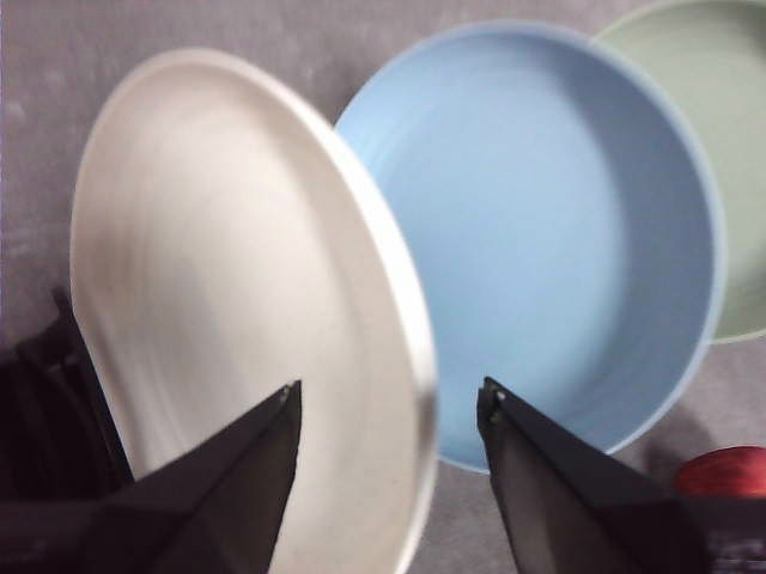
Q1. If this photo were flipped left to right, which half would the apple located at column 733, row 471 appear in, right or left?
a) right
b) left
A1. b

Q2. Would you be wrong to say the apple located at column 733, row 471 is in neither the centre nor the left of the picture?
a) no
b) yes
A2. a

